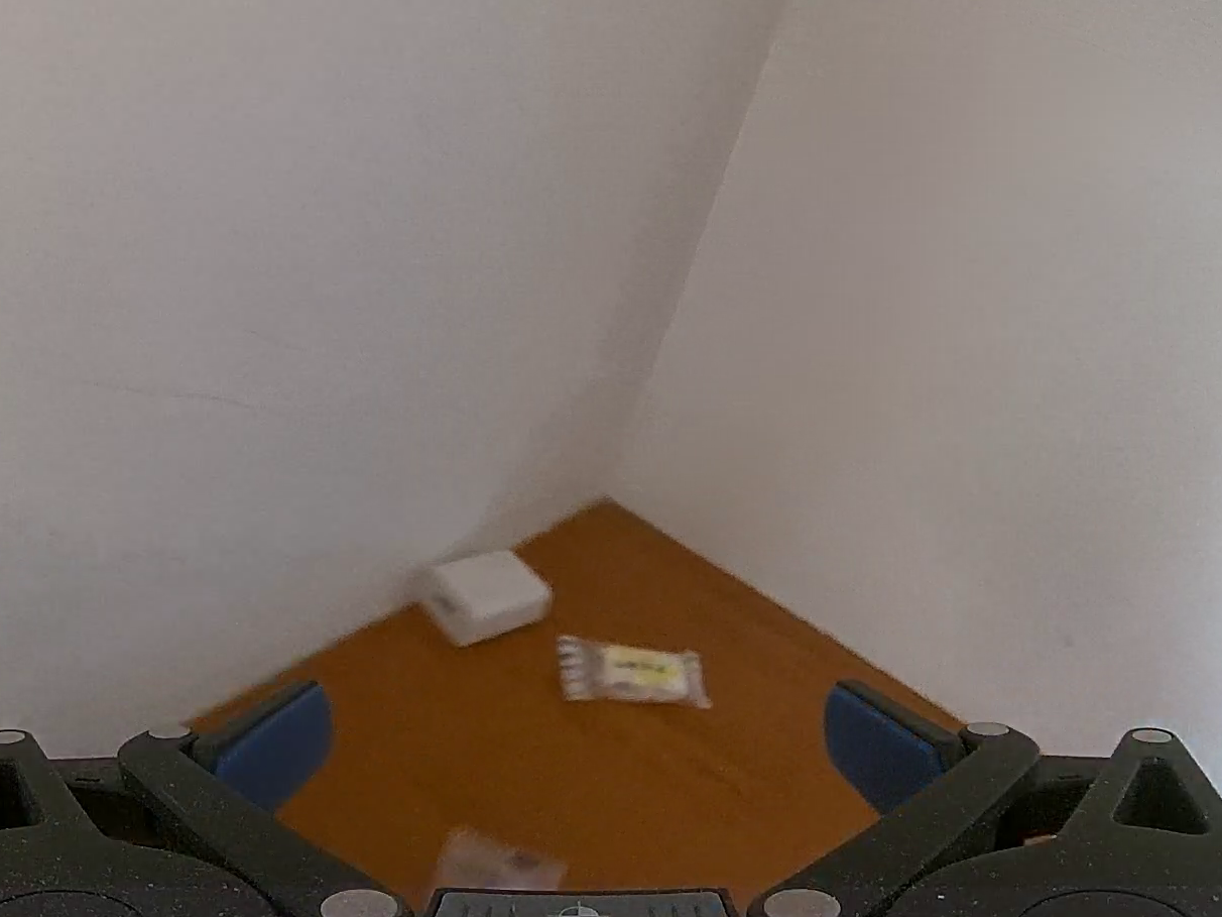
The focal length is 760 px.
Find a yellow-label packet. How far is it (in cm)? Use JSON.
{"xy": [632, 672], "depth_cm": 36.5}
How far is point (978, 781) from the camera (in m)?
0.076
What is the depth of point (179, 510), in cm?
19.4
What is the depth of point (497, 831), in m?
0.271
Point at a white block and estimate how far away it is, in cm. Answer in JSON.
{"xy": [483, 598], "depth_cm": 34.7}
